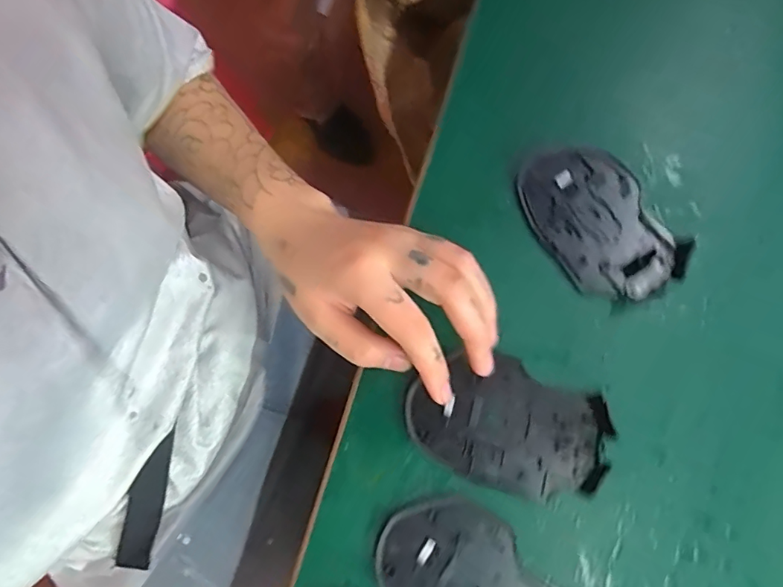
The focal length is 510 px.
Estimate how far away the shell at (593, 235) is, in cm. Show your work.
Opposite edges: (533, 155), (661, 291)
Actual size ≈ 11.9 cm
Size in pixels = √((661 - 533)² + (291 - 155)²) = 187 px
Distance = focal length × actual size / size in pixels = 510 × 11.9 / 187 = 32.5 cm
